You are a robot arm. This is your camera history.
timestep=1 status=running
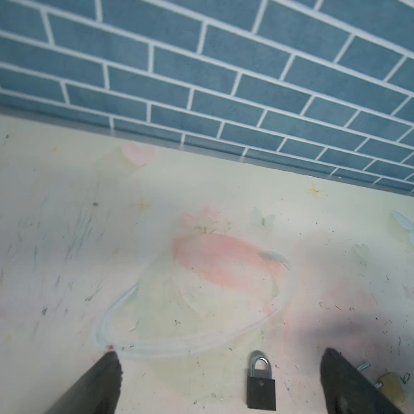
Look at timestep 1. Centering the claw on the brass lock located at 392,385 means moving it twenty-four centimetres right and twenty-three centimetres down.
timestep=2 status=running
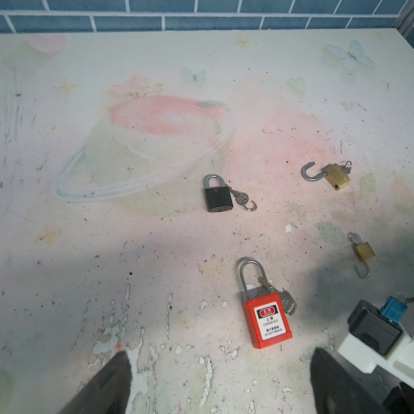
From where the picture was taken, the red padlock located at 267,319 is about twenty-four centimetres away.
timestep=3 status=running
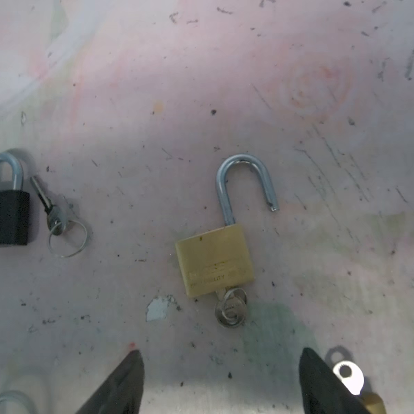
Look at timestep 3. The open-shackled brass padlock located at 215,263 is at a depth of eleven centimetres.
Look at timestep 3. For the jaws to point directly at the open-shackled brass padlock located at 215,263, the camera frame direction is up.
